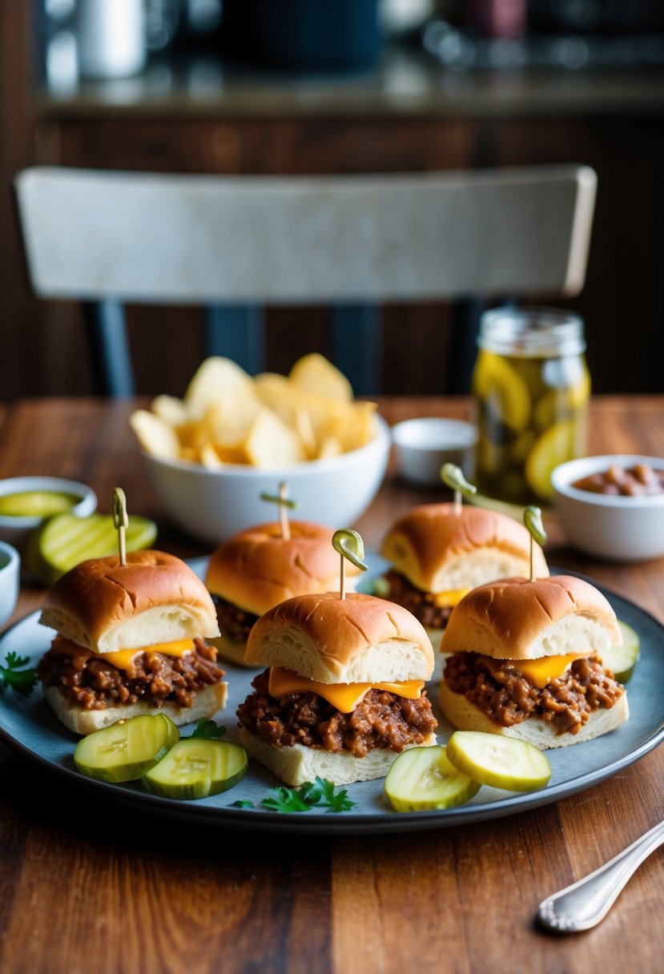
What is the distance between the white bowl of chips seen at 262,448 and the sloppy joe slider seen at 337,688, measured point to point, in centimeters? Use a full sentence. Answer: A straight line from the white bowl of chips seen at 262,448 to the sloppy joe slider seen at 337,688 would be 24.6 centimeters long.
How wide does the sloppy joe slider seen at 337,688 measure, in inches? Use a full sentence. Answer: To fit around the sloppy joe slider seen at 337,688, the fingers should spread 3.2 inches.
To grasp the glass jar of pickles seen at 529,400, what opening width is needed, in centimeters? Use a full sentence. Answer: The estimated width of the glass jar of pickles seen at 529,400 is 6.5 centimeters.
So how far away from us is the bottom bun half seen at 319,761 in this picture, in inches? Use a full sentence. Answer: The estimated depth of the bottom bun half seen at 319,761 from the camera is 31.2 inches.
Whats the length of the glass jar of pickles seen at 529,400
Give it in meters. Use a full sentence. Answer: The longest measurement of the glass jar of pickles seen at 529,400 is around 0.112 meters.
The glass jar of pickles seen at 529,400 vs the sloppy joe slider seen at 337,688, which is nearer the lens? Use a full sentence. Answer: Looking at the glass jar of pickles seen at 529,400 and the sloppy joe slider seen at 337,688, the camera sits closer to the sloppy joe slider.
